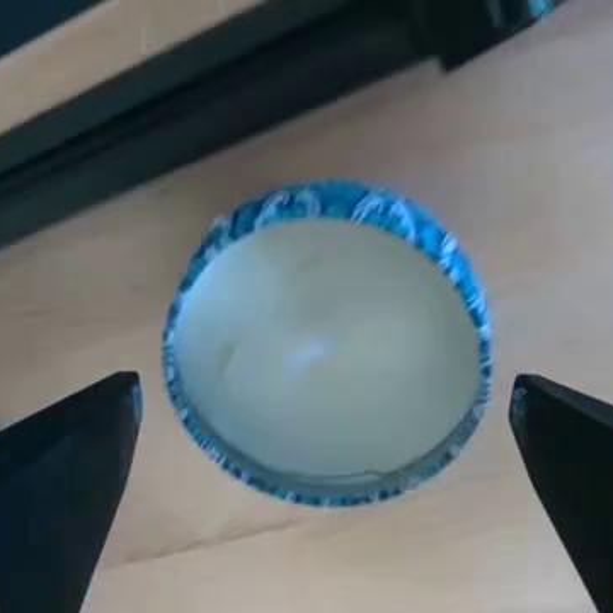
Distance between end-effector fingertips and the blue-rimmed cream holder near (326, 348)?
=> 0.5 inches
